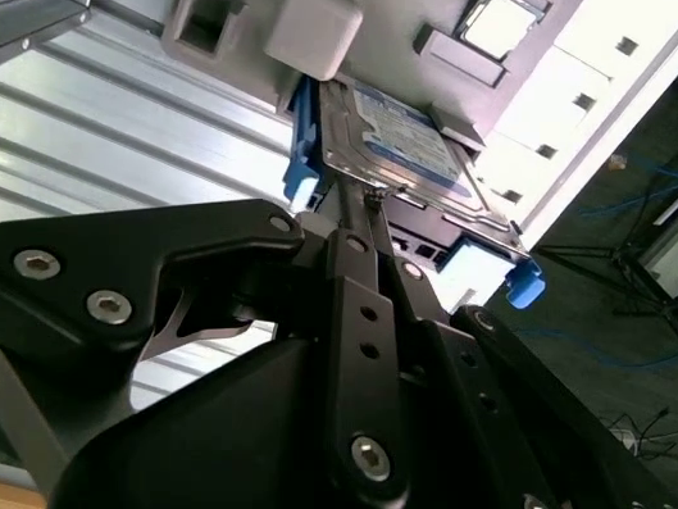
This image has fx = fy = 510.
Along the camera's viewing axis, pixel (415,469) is 0.075 m out.
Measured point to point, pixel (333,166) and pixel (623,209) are 1.338 m apart.
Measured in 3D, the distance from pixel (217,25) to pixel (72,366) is 0.264 m.
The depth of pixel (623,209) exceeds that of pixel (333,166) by 1.123 m.
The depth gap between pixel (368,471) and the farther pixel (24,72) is 0.246 m.
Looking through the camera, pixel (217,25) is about 0.285 m away.
